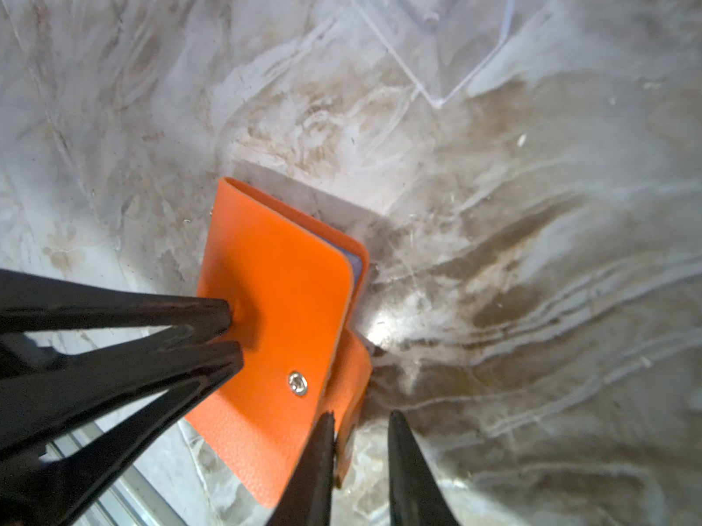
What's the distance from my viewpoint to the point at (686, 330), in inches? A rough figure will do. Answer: 3 inches
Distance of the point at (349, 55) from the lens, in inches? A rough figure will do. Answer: 4 inches
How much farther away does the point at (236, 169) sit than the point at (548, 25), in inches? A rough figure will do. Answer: 2 inches
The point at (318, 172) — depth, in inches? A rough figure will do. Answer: 4 inches
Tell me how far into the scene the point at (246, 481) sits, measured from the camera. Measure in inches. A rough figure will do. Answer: 5 inches
